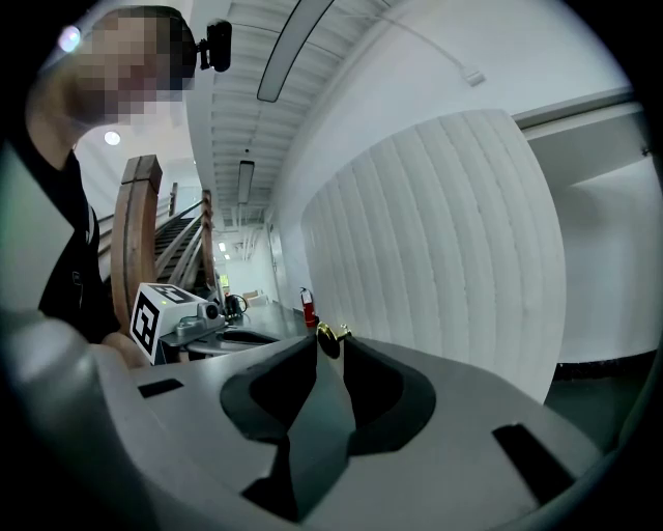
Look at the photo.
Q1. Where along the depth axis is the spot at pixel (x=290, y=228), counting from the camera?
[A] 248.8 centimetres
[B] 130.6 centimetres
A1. A

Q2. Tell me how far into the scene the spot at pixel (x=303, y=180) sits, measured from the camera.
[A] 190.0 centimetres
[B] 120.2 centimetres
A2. A

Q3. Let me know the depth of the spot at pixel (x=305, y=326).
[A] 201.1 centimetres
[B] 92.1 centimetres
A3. A

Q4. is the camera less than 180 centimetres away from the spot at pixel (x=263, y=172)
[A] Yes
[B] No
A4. B

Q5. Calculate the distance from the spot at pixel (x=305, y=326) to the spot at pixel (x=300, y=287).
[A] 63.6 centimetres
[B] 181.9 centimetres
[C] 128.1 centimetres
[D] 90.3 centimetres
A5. A

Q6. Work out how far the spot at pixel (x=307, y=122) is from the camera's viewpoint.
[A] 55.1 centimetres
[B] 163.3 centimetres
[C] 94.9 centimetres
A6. B

